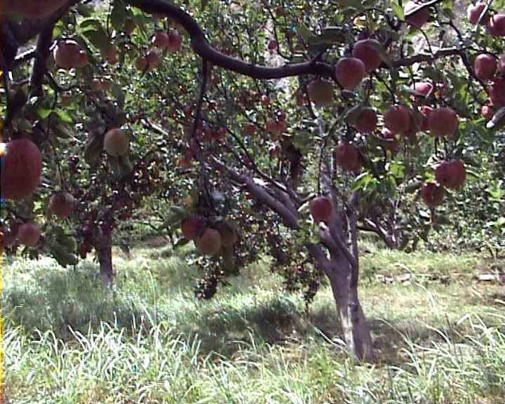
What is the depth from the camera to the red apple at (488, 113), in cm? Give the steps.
Opposite edges: (487, 104), (487, 120)
Physical span across the line of sight ~ 4.6 cm
Apparent span = 120 - 104 = 16 px
Focal length ~ 620 px
Distance from the camera = focal length * physical span / apparent span = 620 * 4.6 / 16 = 178.2 cm
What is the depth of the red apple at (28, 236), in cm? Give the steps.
Opposite edges: (17, 235), (40, 235)
Physical span across the line of sight ~ 5.5 cm
Apparent span = 40 - 17 = 23 px
Distance from the camera = focal length * physical span / apparent span = 620 * 5.5 / 23 = 148.3 cm
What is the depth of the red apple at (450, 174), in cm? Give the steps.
Opposite edges: (434, 174), (466, 174)
Physical span across the line of sight ~ 8.1 cm
Apparent span = 466 - 434 = 32 px
Distance from the camera = focal length * physical span / apparent span = 620 * 8.1 / 32 = 156.9 cm
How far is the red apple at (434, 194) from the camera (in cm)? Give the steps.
Opposite edges: (431, 182), (431, 207)
Physical span across the line of sight ~ 6.8 cm
Apparent span = 207 - 182 = 25 px
Distance from the camera = focal length * physical span / apparent span = 620 * 6.8 / 25 = 168.6 cm
